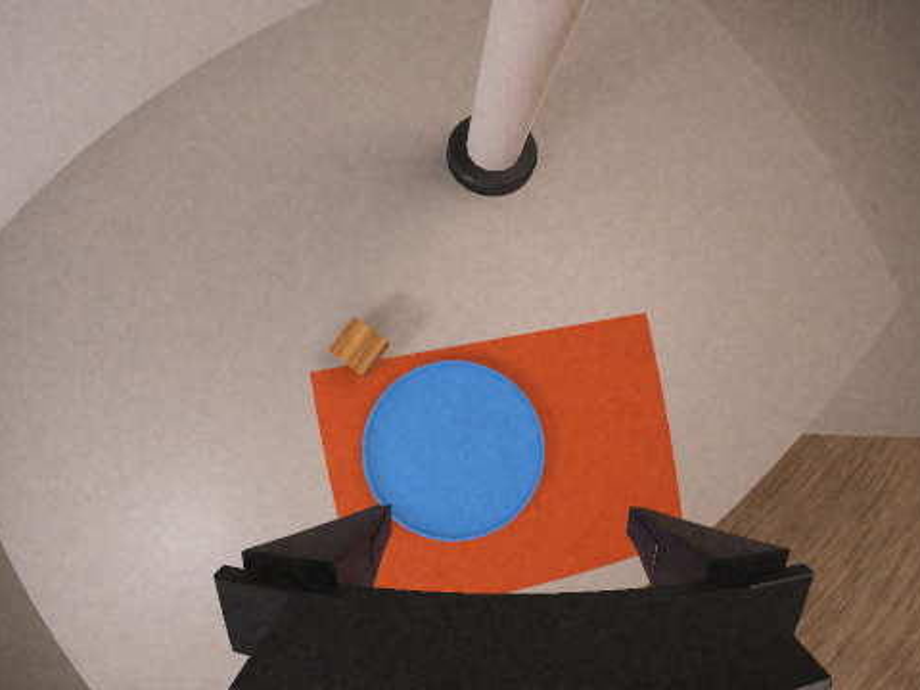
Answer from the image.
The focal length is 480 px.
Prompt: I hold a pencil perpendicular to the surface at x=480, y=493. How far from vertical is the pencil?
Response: 0 deg.

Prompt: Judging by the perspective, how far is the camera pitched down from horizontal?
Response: 82 deg.

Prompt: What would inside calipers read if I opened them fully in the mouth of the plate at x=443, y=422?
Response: 6.1in.

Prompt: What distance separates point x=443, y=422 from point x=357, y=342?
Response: 4.1in.

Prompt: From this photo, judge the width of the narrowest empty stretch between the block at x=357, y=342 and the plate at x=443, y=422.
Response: 0.8in.

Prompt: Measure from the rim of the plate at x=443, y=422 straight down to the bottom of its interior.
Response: 0.3in.

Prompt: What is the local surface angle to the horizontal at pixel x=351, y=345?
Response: 0 deg.

